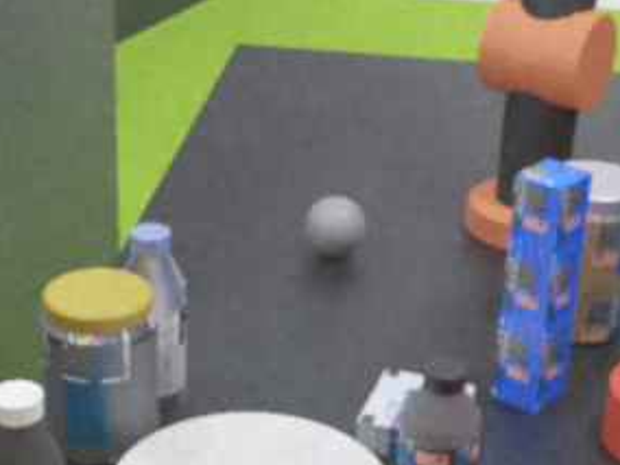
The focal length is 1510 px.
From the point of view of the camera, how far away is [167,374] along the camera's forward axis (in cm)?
117.0

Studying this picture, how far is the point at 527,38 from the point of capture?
140.3cm

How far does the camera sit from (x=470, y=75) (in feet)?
6.37

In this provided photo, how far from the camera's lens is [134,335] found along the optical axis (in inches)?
42.27

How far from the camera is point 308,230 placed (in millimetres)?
1431
